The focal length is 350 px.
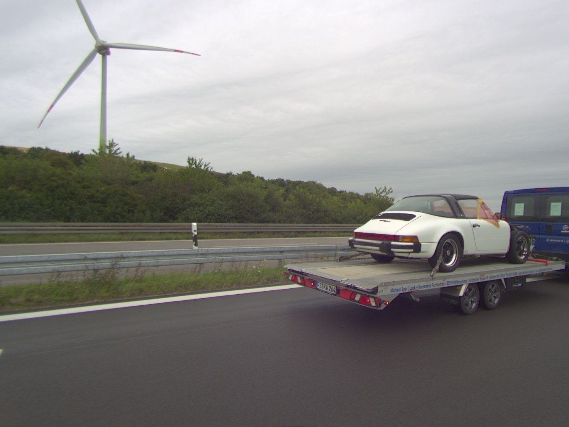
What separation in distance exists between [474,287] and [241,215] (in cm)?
2209

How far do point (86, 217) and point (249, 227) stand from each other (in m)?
9.45

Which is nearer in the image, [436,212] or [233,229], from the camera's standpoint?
[436,212]

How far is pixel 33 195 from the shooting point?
19.7 meters

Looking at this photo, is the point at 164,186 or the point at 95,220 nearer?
the point at 95,220

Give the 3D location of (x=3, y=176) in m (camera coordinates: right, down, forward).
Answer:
(-15.71, -1.97, 20.31)

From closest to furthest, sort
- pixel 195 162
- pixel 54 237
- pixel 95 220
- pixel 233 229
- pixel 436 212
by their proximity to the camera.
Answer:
pixel 436 212 → pixel 54 237 → pixel 95 220 → pixel 233 229 → pixel 195 162

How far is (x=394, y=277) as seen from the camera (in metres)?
4.47

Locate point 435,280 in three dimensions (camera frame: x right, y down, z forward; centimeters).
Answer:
(216, 93, 492)

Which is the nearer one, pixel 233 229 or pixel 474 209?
pixel 474 209

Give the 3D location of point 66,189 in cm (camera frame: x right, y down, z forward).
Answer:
(-1266, -136, 2097)

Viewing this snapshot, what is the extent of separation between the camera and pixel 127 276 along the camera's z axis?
6835mm

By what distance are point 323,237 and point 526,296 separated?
4.78 meters

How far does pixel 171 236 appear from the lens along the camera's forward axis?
66.8 feet

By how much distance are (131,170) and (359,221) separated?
79.8 feet

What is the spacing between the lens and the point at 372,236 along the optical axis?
4748mm

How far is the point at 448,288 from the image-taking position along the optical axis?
5.11m

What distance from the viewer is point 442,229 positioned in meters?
5.43

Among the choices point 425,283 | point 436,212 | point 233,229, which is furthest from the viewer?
point 233,229

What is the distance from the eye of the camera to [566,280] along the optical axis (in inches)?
282

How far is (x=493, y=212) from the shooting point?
29.4 feet

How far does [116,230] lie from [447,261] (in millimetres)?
18720

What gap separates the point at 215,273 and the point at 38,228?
16.7 metres
